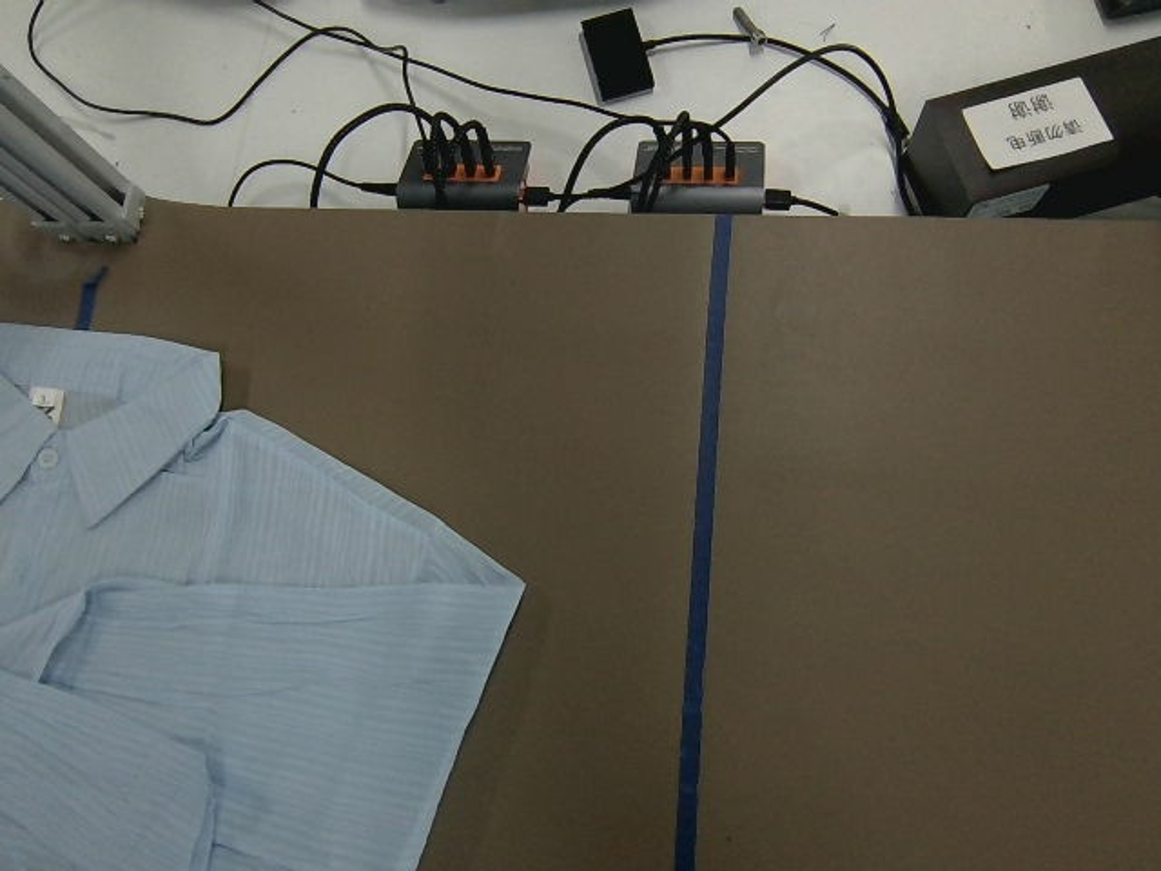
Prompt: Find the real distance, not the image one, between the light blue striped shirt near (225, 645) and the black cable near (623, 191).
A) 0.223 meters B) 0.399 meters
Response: B

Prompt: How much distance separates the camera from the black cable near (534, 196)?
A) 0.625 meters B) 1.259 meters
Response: A

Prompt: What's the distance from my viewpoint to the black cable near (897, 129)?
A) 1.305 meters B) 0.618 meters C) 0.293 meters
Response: B

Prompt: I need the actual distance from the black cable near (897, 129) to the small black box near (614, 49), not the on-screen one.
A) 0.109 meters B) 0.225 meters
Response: B

